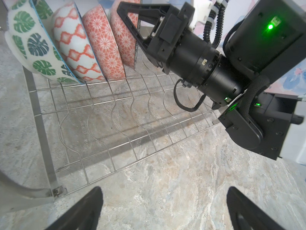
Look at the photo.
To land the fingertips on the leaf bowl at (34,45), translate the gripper 157 millimetres left, 91 millimetres up and 118 millimetres forward.
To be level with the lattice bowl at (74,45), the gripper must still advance 140 millimetres.
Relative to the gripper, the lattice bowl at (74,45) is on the left.
